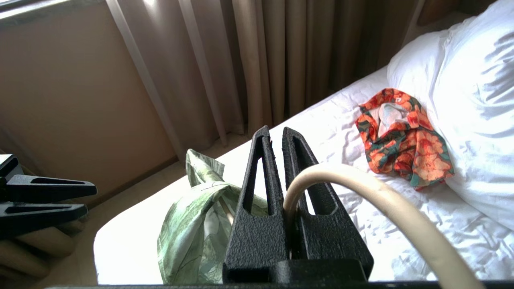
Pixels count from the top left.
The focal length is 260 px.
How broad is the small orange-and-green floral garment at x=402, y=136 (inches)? Somewhere near 10.0in.
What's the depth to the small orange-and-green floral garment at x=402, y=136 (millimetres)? About 859mm.
